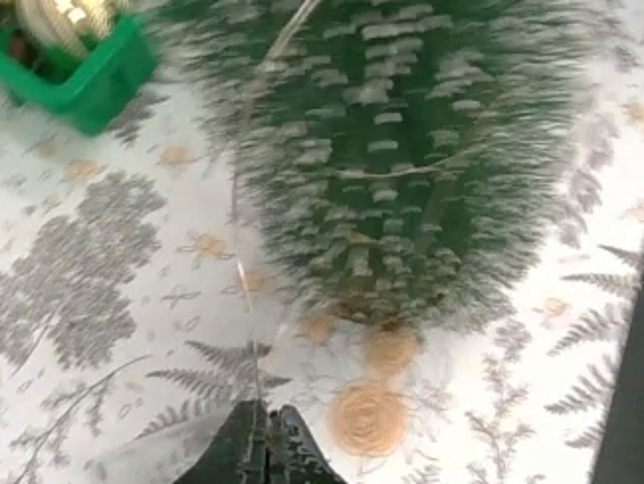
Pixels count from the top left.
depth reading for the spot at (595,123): 458 mm
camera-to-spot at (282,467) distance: 104 mm
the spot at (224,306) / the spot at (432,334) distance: 114 mm
